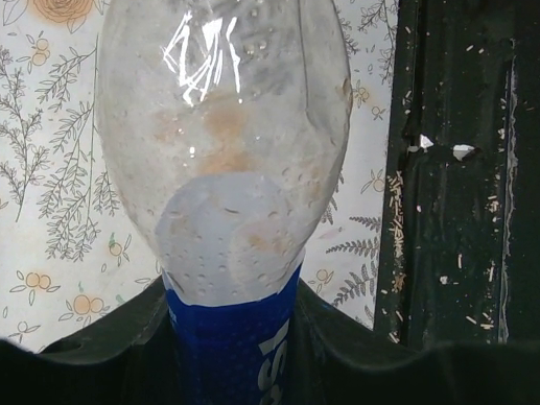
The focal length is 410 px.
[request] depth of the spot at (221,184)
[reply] That's 73mm.
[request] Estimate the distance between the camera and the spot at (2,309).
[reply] Roughly 253mm from the viewpoint.
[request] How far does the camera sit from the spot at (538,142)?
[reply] Close to 304mm.
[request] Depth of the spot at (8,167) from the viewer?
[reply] Somewhere near 262mm.
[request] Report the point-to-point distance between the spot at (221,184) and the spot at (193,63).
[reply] roughly 22mm
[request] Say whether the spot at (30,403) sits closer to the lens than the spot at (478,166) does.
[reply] Yep
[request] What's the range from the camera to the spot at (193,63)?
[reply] Estimated at 72mm.
